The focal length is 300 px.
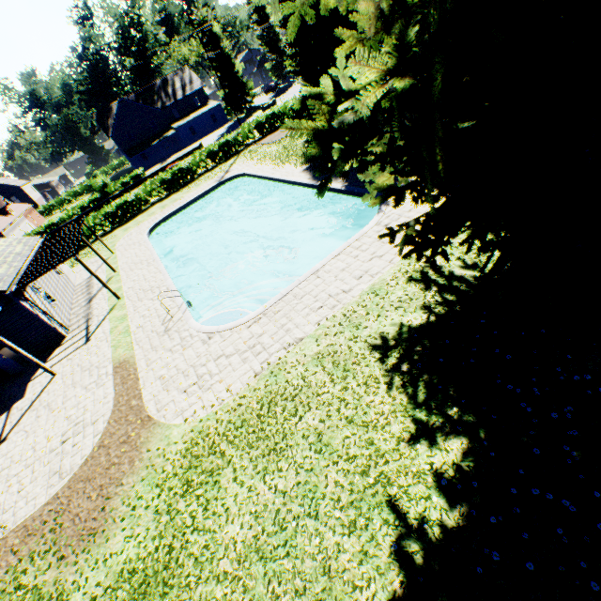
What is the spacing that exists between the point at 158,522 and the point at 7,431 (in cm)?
973

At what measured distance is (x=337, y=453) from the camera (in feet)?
20.7

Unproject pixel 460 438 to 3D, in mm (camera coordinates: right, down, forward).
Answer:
(2999, 2577, 5629)

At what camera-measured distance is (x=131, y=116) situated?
185 feet

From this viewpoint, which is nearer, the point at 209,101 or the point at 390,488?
the point at 390,488

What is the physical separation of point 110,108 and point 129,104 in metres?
5.34

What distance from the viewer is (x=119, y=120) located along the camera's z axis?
55.8 metres

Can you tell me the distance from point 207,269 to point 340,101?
58.5 feet

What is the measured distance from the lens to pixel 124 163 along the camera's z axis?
260 feet

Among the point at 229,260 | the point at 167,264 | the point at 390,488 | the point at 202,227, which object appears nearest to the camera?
the point at 390,488

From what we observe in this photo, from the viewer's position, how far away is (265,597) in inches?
200

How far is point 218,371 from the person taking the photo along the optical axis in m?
9.49

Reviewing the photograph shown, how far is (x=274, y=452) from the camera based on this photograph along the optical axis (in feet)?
22.3

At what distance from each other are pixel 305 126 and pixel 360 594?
23.9 ft

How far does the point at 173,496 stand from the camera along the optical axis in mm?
7027

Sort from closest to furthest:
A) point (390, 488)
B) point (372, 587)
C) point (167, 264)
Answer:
point (372, 587) < point (390, 488) < point (167, 264)

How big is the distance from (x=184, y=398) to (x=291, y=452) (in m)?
4.28

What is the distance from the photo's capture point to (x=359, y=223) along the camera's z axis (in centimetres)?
1658

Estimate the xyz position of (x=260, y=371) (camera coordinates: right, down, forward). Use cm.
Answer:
(-117, 207, 879)

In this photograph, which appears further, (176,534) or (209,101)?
(209,101)

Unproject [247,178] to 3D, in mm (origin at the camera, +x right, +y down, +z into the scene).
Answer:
(-4682, -10731, 26516)

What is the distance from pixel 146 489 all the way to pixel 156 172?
47.7 m
